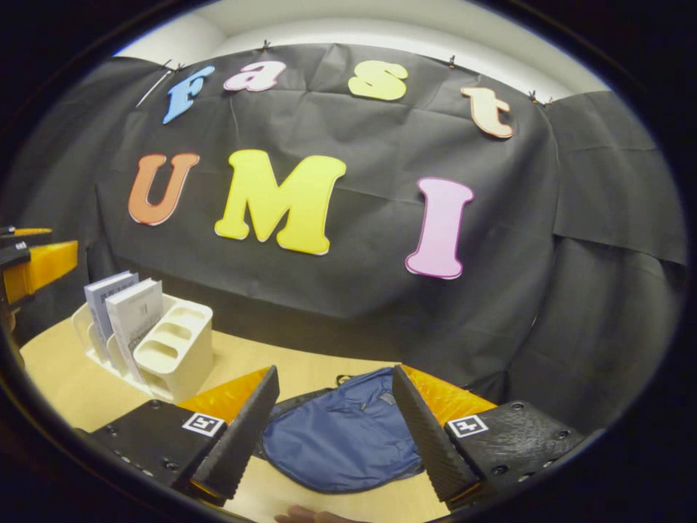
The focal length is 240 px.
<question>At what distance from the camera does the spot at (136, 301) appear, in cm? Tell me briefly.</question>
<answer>The spot at (136, 301) has a depth from the camera of 30.3 cm.</answer>
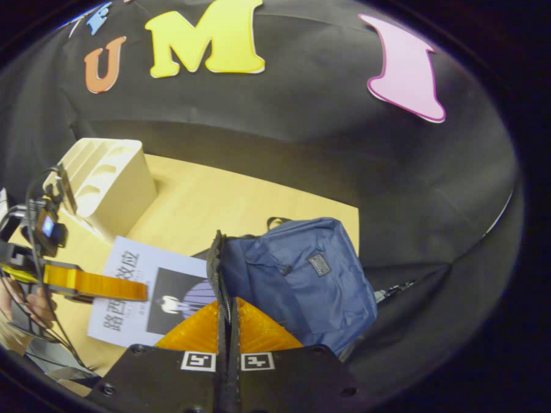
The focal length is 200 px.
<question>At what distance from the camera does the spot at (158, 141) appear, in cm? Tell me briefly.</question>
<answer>The spot at (158, 141) has a depth from the camera of 57.6 cm.</answer>
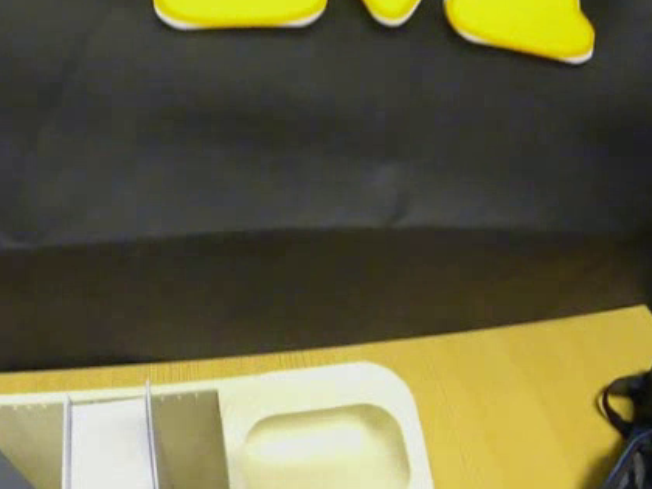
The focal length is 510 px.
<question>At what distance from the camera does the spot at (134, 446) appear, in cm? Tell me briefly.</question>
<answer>The spot at (134, 446) has a depth from the camera of 15.6 cm.</answer>
